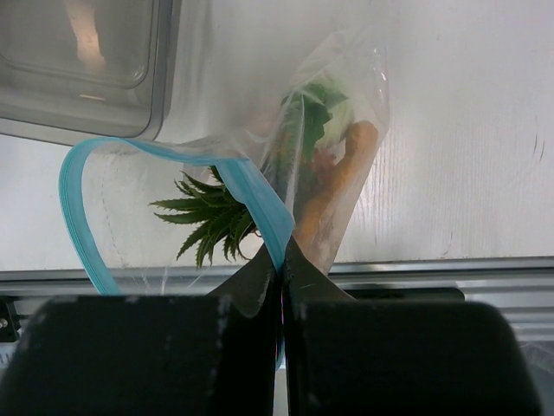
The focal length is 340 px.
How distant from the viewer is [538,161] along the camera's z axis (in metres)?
0.404

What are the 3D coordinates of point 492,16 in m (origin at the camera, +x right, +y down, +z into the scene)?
(0.244, -0.197, 0.376)

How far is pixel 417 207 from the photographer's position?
0.422 m

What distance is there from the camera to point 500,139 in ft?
1.314

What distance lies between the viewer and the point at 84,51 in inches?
16.19

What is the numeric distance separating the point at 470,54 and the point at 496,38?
3.1 cm

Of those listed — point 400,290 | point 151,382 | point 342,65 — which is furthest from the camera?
point 400,290

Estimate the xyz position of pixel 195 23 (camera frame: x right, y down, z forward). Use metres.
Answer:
(-0.088, -0.198, 0.397)

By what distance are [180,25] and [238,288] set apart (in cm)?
39.1

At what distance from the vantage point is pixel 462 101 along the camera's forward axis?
1.295ft

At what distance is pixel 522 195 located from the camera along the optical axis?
1.353ft

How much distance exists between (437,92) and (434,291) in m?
0.248

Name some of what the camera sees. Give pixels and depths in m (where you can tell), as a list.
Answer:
- green leafy sprig [208,217]
- white table [468,129]: 0.400 m
- zipper [78,173]
- zip-top bag [368,95]: 0.403 m

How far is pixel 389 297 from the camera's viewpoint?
0.444m

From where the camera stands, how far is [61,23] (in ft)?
1.333

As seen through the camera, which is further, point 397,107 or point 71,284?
point 71,284

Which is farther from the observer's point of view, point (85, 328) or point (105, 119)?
point (105, 119)

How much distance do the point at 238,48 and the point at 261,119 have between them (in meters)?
0.083
